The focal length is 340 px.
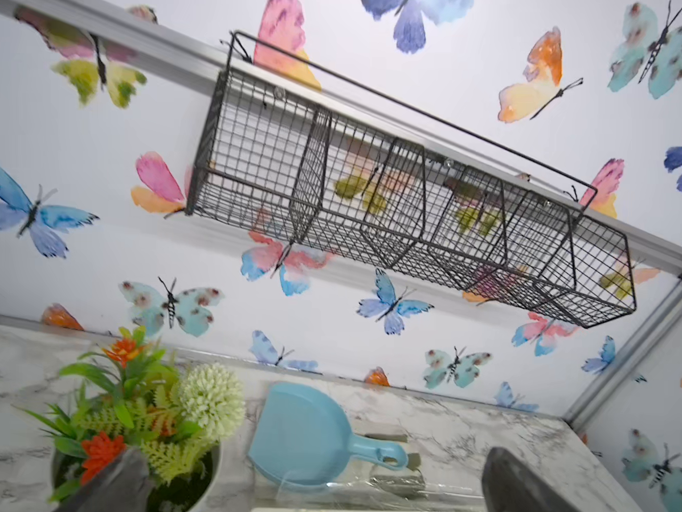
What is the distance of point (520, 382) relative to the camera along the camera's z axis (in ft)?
2.58

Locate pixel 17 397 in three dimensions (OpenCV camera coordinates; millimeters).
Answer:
(-376, 153, 357)

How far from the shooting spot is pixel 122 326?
19.74 inches

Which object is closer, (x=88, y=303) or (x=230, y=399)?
(x=230, y=399)

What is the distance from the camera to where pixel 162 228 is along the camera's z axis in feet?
1.50

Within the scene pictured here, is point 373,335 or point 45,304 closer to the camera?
point 45,304

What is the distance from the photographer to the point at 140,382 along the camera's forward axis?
0.26 meters

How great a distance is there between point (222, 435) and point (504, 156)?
1.644 feet

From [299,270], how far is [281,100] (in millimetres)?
230

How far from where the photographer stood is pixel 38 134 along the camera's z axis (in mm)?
380

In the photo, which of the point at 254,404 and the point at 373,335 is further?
the point at 373,335

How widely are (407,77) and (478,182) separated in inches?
7.19

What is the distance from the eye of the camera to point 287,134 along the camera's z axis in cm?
43.6

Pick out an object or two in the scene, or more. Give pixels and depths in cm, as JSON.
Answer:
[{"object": "potted fake plant", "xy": [137, 433], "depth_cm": 23.6}]

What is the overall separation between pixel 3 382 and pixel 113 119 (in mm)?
320

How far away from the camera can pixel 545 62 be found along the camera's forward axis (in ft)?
1.60

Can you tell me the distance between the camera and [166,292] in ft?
1.63

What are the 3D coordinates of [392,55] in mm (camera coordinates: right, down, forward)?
(61, -227, 433)
